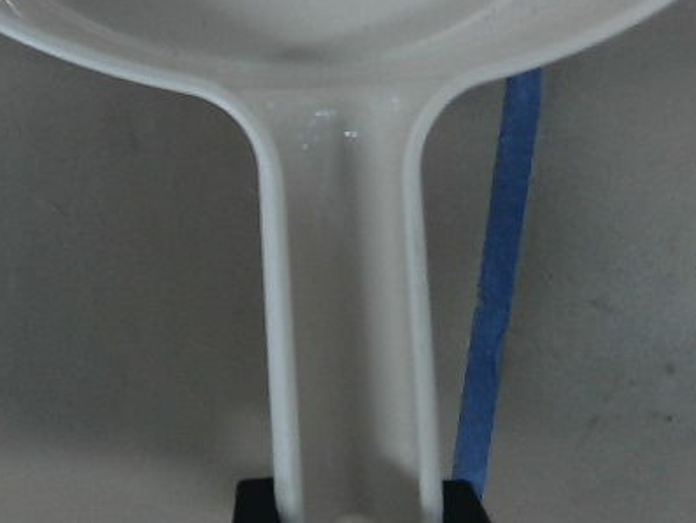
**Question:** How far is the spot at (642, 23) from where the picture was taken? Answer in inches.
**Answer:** About 9.0in.

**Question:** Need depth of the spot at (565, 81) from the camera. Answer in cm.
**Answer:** About 22.7cm.

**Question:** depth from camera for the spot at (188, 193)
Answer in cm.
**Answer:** About 22.0cm.

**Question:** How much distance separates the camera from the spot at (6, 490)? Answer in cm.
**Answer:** About 22.5cm.

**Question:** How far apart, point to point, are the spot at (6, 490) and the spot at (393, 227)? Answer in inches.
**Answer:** About 5.9in.

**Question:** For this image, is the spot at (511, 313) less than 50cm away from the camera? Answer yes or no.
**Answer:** Yes.

